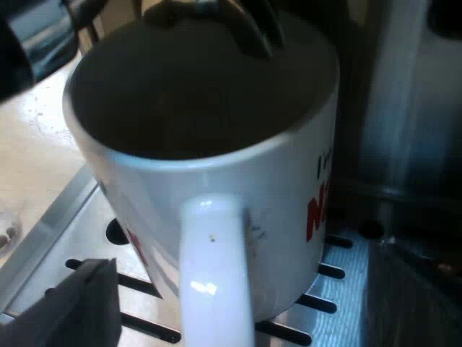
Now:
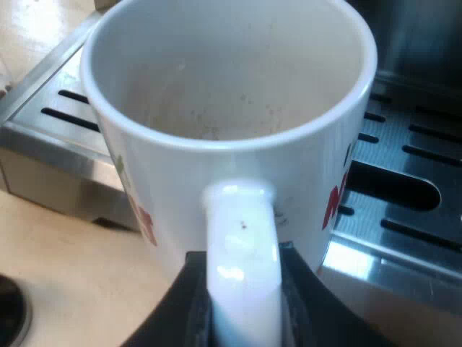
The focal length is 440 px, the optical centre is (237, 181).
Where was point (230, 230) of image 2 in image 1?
moved
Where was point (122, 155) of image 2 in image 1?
moved
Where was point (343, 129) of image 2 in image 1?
moved
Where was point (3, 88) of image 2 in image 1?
[5, 233]
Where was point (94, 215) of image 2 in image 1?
out of view
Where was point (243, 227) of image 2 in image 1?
moved
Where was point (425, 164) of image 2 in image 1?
out of view
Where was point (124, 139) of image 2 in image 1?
moved
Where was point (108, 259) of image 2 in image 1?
out of view
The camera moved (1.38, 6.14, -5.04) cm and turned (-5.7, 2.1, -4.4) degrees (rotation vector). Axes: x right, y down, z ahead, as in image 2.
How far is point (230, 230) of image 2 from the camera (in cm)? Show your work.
In image 1: it moved, so can't triangulate
Estimated depth ≈ 10.2 cm
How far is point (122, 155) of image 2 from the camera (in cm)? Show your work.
In image 1: it moved, so can't triangulate
Estimated depth ≈ 12.2 cm
